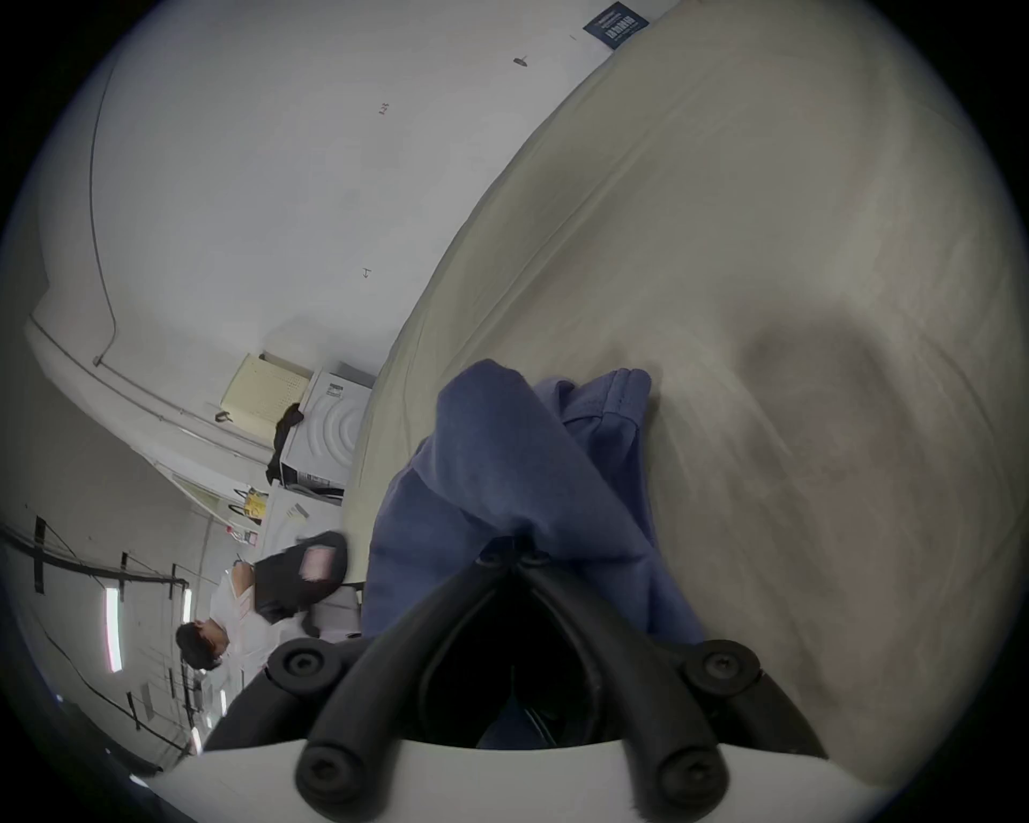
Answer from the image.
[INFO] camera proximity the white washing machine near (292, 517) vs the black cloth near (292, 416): The white washing machine
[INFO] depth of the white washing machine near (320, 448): 119.9 cm
